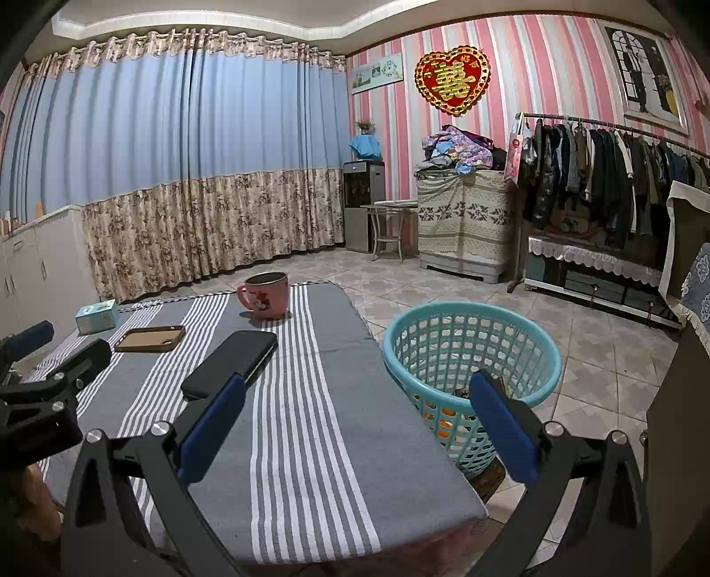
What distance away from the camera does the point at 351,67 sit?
2.672 meters

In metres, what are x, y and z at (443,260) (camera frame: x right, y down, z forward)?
(0.734, -0.257, 2.224)

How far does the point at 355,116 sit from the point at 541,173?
2421mm

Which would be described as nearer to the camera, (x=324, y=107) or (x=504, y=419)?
(x=504, y=419)

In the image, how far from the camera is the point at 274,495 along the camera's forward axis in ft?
0.530

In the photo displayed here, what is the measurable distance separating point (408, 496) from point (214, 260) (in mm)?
2664

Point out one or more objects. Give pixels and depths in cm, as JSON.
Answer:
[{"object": "turquoise plastic basket", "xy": [471, 350], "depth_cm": 45.9}]

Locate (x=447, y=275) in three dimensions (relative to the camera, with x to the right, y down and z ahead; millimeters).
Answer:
(758, -128, 2185)

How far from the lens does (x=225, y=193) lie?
227.9 centimetres

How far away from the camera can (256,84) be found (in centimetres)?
208.4

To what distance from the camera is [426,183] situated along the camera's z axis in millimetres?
2106

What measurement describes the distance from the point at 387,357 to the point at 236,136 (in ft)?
8.893

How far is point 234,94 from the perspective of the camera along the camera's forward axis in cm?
197.8

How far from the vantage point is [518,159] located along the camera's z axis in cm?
148.0

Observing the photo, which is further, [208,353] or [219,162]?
[219,162]

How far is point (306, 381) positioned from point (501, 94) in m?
2.715

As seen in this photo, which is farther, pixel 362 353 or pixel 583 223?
pixel 583 223

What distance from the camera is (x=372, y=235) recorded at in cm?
296.1
